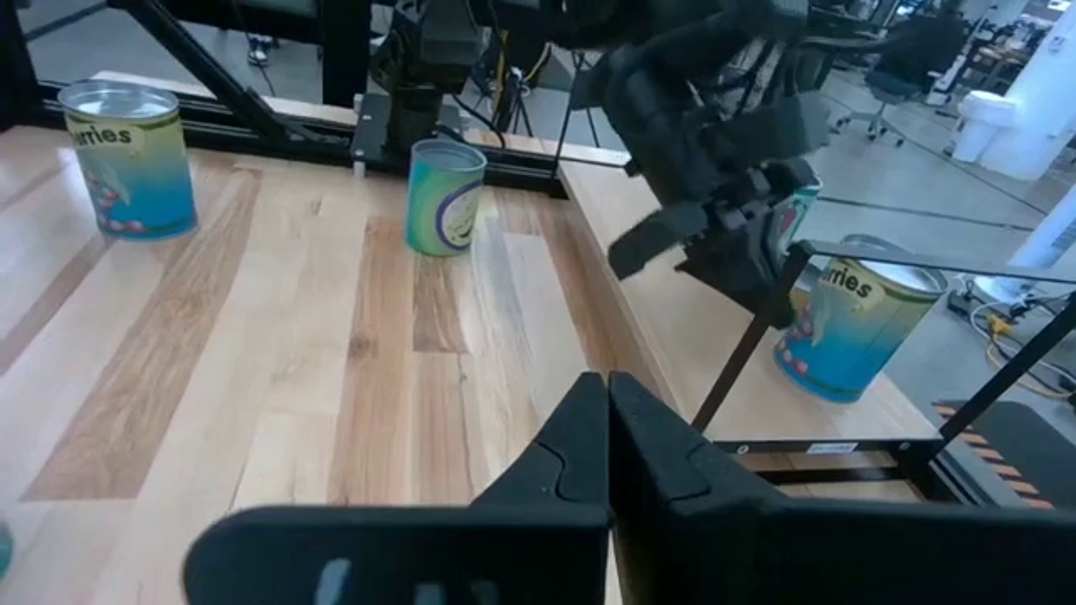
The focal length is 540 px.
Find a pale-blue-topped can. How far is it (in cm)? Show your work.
Position in the image: (446, 160)
Edge pixels: (439, 253), (449, 141)
Apparent span = √((449 - 439)² + (253 - 141)²) = 112 px
Actual span ≈ 10.2 cm
Distance = focal length · actual span / apparent span = 540 · 10.2 / 112 = 49.2 cm
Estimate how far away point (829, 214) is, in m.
3.203
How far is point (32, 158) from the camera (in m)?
0.479
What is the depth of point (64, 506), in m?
0.255
